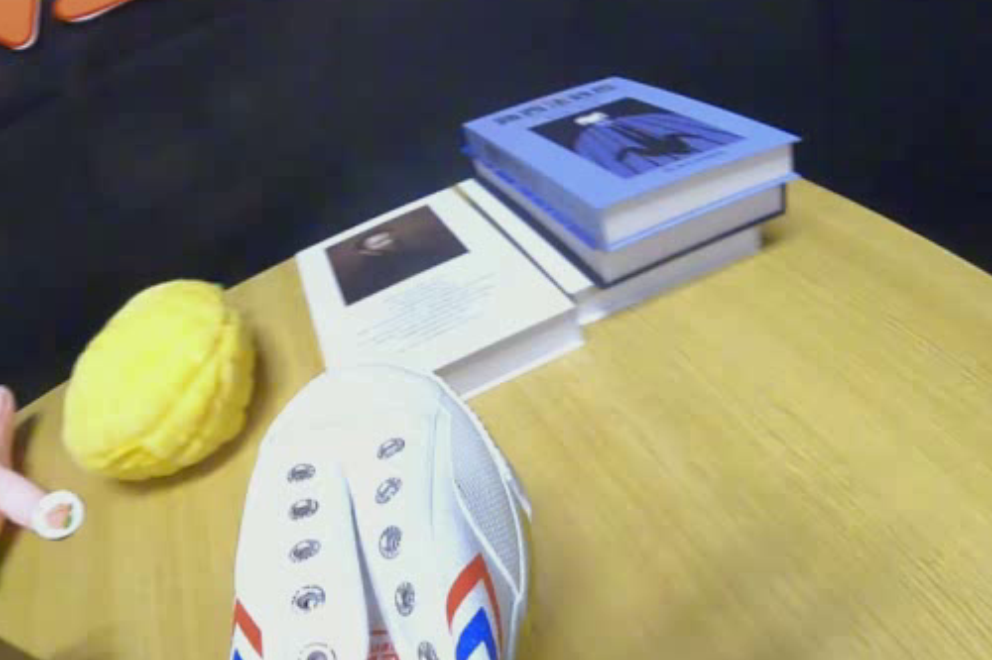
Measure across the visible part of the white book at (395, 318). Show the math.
True size ≈ 16.2 cm
Opposite edges: (322, 351), (533, 257)
Size in pixels = √((533 - 322)² + (351 - 257)²) = 231 px
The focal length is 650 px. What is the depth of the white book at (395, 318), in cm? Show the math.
Depth = focal length × true size / size in pixels = 650 × 16.2 / 231 = 45.6 cm
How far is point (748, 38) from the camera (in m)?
0.662
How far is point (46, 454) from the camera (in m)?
0.504
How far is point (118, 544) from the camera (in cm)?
38.6
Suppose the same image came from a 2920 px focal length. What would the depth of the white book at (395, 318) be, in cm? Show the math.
Depth = focal length × true size / size in pixels = 2920 × 16.2 / 231 = 204.8 cm
